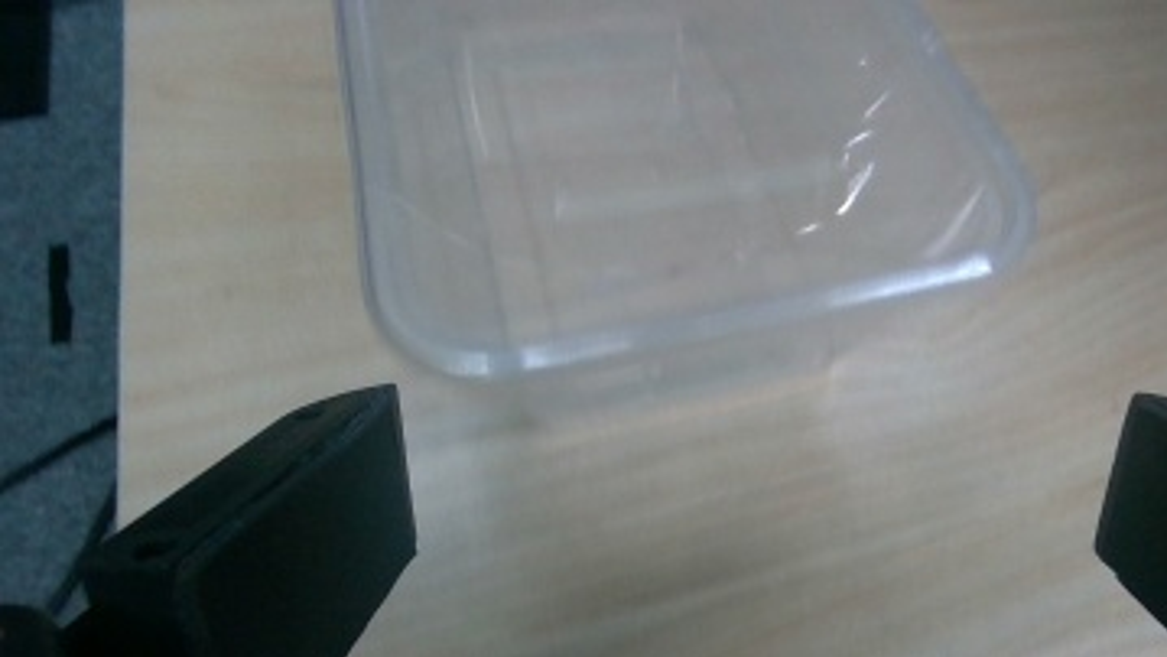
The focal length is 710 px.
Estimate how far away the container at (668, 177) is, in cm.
21.1
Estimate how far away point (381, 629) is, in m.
0.148
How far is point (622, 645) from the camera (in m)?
0.152
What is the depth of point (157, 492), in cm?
15.6
